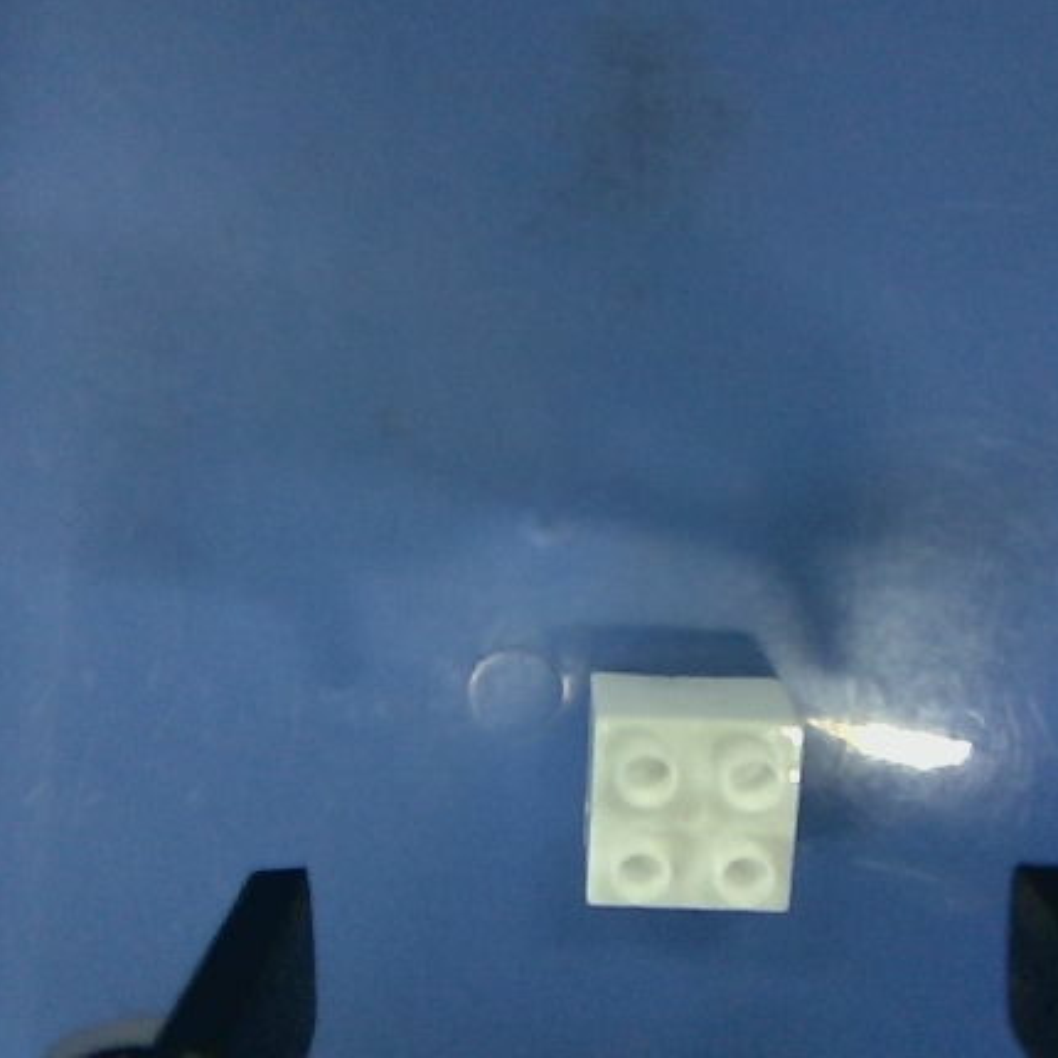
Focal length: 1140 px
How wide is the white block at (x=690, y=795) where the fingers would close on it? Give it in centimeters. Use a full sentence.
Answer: A gripper closing on the white block at (x=690, y=795) needs an opening of about 3.2 centimeters.
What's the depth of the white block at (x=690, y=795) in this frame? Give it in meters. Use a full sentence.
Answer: From the viewpoint of this photo, the white block at (x=690, y=795) is 0.173 meters away.
